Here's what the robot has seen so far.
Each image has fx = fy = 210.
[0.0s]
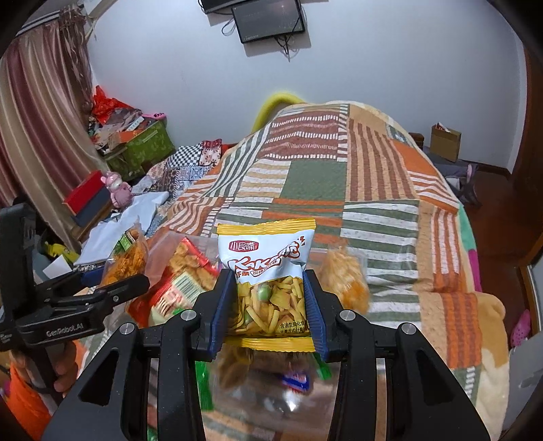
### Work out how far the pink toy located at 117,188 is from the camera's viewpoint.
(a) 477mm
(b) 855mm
b

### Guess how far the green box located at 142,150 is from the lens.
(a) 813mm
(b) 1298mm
b

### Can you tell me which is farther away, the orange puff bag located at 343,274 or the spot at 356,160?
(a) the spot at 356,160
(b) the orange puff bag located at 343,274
a

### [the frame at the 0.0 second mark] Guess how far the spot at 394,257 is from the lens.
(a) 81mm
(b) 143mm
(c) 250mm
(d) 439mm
c

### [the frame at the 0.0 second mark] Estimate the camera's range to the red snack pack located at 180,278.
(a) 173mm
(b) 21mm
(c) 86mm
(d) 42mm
a

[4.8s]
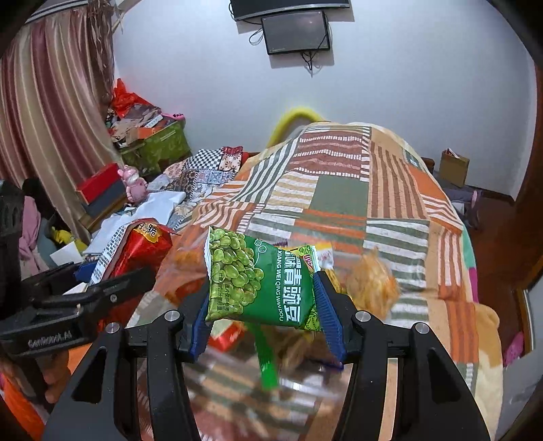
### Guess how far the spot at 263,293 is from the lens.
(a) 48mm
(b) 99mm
b

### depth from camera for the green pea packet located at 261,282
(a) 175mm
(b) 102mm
b

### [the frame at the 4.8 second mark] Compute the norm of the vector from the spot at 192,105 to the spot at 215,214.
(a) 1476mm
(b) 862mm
a

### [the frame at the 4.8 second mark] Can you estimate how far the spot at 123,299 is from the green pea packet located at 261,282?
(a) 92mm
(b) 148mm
a

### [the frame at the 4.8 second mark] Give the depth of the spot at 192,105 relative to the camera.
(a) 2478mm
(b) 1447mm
b

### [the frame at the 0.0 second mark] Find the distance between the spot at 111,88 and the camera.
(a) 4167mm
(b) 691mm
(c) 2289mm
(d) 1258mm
d

